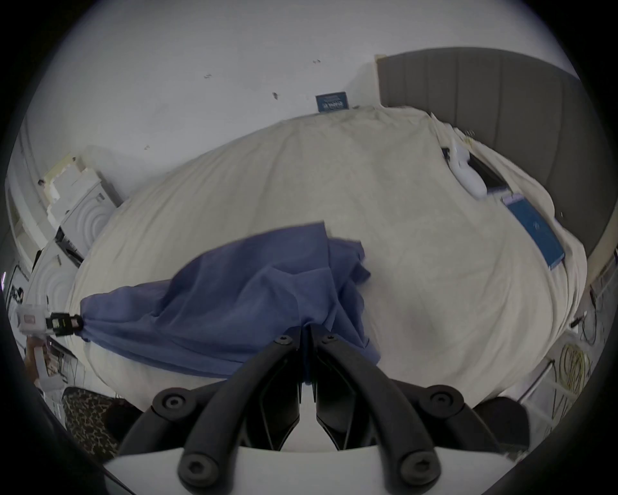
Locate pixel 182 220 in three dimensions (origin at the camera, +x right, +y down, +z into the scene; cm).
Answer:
(-29.2, -6.3, 35.3)

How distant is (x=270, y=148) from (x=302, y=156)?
181 millimetres

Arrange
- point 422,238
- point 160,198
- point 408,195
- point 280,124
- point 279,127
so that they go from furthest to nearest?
point 280,124 → point 279,127 → point 160,198 → point 408,195 → point 422,238

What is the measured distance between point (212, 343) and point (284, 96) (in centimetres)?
116.8

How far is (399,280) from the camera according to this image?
0.169 meters

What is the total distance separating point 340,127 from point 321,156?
23.8cm

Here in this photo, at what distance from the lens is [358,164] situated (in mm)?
320

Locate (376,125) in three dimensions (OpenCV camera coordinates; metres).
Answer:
(0.208, -0.383, 0.464)

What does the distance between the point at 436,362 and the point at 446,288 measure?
2.91 inches

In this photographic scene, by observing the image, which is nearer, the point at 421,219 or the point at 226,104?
the point at 421,219

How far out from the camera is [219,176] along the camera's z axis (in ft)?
1.521

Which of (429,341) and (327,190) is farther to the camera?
(327,190)

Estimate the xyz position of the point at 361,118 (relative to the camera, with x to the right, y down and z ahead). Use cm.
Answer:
(19.6, -48.8, 55.9)

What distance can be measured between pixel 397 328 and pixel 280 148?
53.3 centimetres

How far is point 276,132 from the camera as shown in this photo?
0.669 meters

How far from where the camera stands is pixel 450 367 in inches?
4.05

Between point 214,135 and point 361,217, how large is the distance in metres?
1.167

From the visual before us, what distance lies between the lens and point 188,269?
20.2 centimetres

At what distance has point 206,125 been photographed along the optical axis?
85.6 cm

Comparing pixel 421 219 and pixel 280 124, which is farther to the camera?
pixel 280 124

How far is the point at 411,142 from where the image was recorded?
33.7 centimetres

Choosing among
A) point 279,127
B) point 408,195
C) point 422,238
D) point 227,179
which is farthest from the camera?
point 279,127

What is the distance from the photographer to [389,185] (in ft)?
0.864
